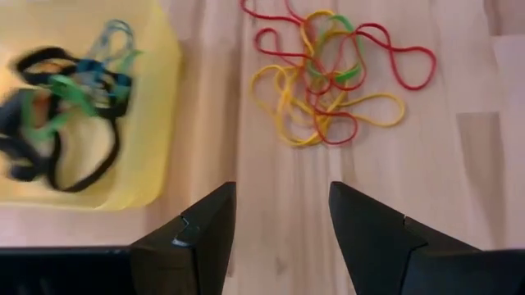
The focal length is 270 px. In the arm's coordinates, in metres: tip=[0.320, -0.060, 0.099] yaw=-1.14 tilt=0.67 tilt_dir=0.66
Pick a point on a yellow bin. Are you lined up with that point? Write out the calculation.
Yellow bin: pixel (41, 23)
Going straight down, the gripper lands at: (301, 213)
Offset right in the picture: about -0.256 m
Offset up in the picture: about 0.189 m
Picture right, in the arm's axes = (cos(yaw), sin(yaw)) = (cos(-1.14), sin(-1.14)) = (0.418, -0.909)
Picture up, in the arm's axes = (-sin(yaw), cos(yaw)) = (0.909, 0.418)
Move = offset right * picture right + offset up * picture up = -0.256 * (0.418, -0.909) + 0.189 * (0.909, 0.418) = (0.065, 0.312) m
Target = tip + move = (0.320, -0.060) + (0.065, 0.312) = (0.385, 0.252) m
Length of the move = sqrt(0.065^2 + 0.312^2) = 0.319 m
Lined up (within 0.02 m)? 0.319 >= 0.02, so no
